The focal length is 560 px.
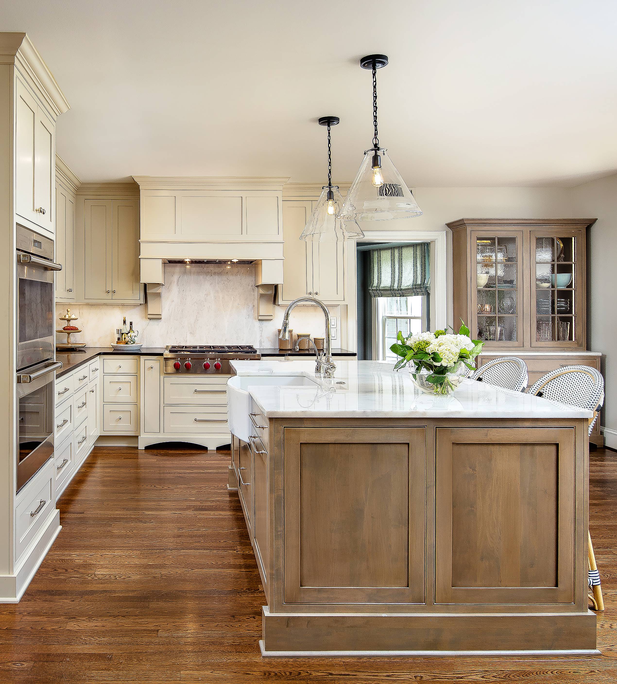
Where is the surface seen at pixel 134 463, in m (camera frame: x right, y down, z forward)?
(-1.44, 1.00, 4.67)

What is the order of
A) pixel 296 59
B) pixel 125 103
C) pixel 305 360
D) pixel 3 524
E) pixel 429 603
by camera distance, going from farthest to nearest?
pixel 305 360, pixel 125 103, pixel 296 59, pixel 3 524, pixel 429 603

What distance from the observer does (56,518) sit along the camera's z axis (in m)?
3.13

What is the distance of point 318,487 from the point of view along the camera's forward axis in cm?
201

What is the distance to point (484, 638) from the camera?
2.00m

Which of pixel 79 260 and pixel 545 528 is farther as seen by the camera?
pixel 79 260

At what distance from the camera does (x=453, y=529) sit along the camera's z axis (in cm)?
202

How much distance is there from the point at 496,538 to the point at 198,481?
2595 mm

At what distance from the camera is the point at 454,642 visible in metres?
2.00

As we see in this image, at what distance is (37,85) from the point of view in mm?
2816

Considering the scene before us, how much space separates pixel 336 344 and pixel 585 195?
2871mm

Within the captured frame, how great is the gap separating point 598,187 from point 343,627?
5015 mm

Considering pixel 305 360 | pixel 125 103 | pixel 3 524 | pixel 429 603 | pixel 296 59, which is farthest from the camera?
pixel 305 360

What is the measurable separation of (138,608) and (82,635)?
0.82 ft

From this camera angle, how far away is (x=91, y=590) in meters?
2.45

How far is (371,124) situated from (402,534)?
9.29 feet

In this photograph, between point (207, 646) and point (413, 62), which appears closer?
point (207, 646)

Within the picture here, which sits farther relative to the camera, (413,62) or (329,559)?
(413,62)

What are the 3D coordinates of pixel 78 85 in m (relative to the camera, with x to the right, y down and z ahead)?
(-1.28, -1.43, 3.14)

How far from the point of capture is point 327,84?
314 cm

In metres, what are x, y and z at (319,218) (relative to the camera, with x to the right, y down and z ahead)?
(0.07, -0.72, 3.31)

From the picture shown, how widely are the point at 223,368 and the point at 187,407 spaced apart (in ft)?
1.62

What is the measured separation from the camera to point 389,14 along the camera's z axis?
2.43 meters
